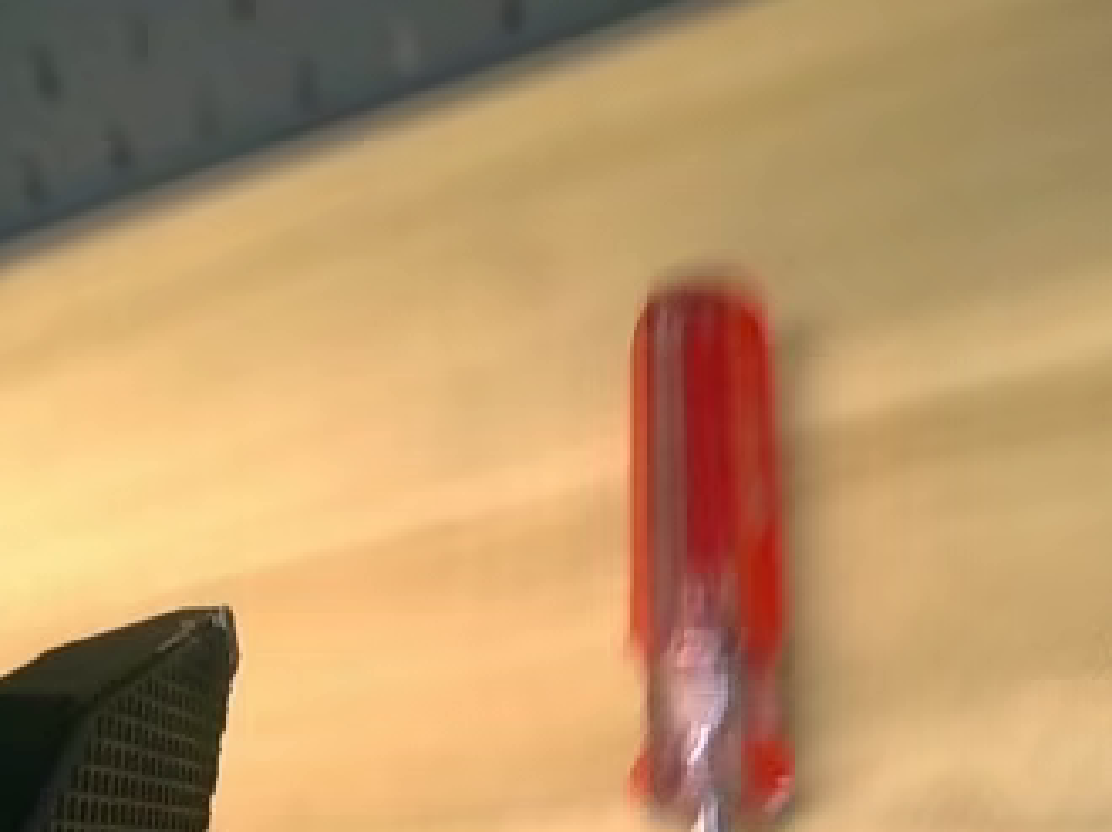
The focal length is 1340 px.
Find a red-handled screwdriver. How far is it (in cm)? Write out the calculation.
Position in the image: (709, 769)
Edge pixels: (652, 806), (783, 803)
Apparent span = sqrt((783 - 652)^2 + (806 - 803)^2) = 131 px
Real span ≈ 2.0 cm
Depth = focal length * real span / apparent span = 1340 * 2.0 / 131 = 20.5 cm
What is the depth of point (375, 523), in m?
0.250
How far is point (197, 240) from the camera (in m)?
0.301
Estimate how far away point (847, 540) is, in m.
0.211
